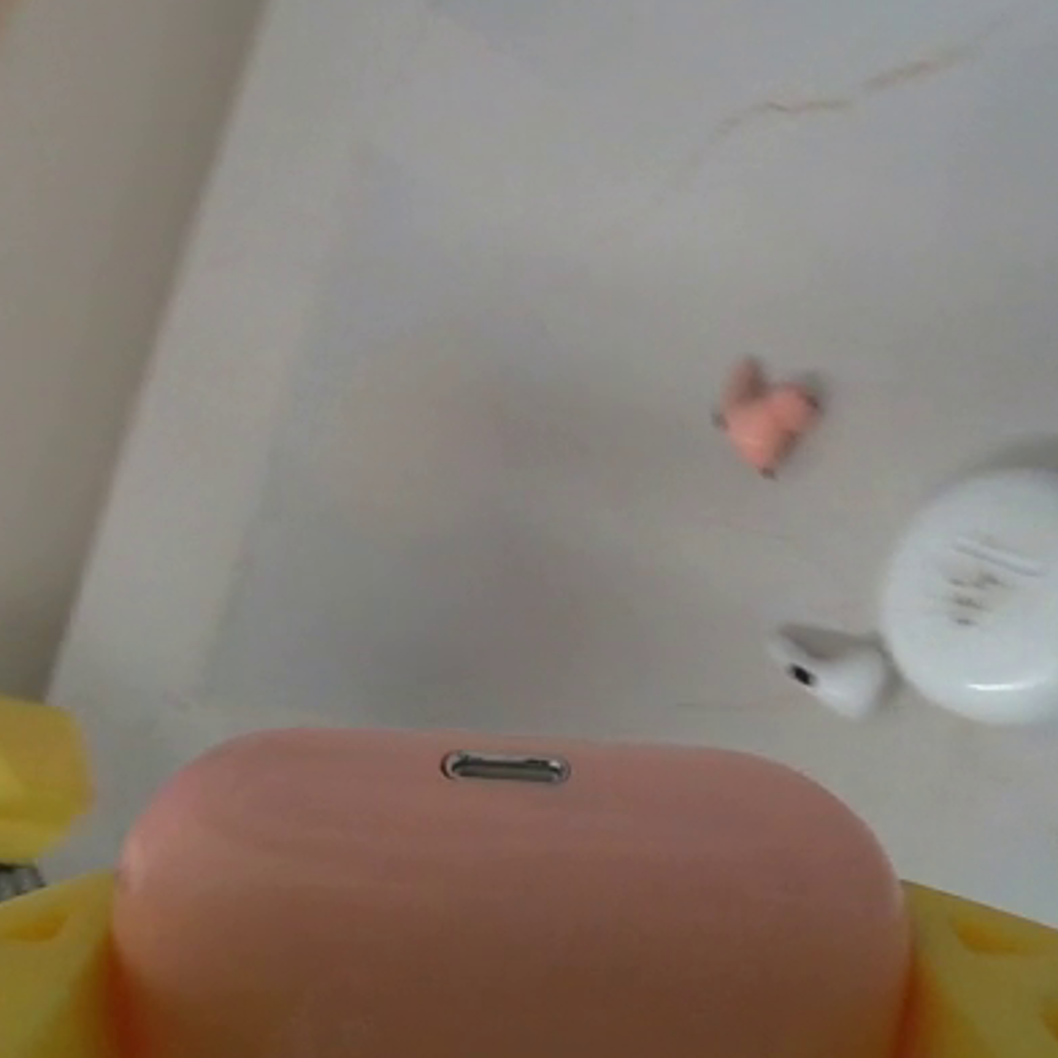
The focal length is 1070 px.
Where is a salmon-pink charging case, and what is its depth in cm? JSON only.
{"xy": [434, 967], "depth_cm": 7.0}
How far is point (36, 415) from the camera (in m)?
0.66
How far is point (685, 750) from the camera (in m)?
0.08
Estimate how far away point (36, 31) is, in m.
0.61
